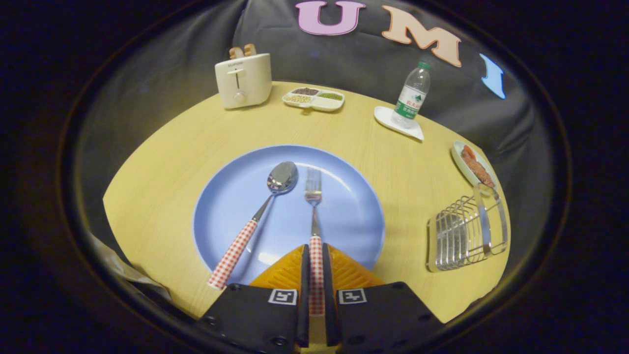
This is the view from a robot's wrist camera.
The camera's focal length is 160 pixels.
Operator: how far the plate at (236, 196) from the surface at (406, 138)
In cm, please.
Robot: 37.5 centimeters.
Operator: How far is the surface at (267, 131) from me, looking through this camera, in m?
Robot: 0.298 meters.
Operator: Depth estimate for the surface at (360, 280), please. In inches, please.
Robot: 3.2 inches.
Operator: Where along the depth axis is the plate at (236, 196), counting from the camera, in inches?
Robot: 7.5 inches.
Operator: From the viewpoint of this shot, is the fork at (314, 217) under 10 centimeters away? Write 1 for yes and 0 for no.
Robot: 0
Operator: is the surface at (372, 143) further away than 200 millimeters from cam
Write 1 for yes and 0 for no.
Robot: 1
